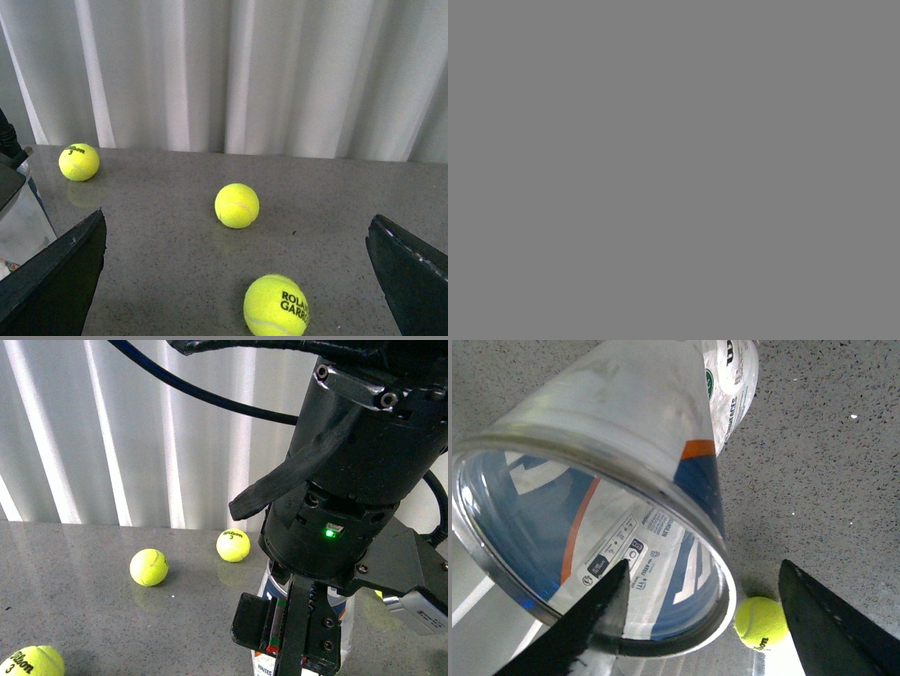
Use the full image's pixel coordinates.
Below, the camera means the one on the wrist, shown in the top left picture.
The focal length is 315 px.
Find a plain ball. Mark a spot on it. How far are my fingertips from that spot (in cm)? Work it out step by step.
Where the fingertips would meet: at (230, 221), depth: about 10.0 cm
Plain ball: at (237, 205), depth: about 45.4 cm
Ahead = object depth - fingertip depth = 45.4 - 10.0 = 35.4 cm
Right of the fingertips: about 3.8 cm
Down from the fingertips: about 5.6 cm
Distance = sqrt(ahead^2 + right^2 + down^2) = sqrt(35.4^2 + 3.8^2 + 5.6^2) = 36.0 cm
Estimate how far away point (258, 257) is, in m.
0.437
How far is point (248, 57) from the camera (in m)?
0.564
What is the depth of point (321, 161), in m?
0.672
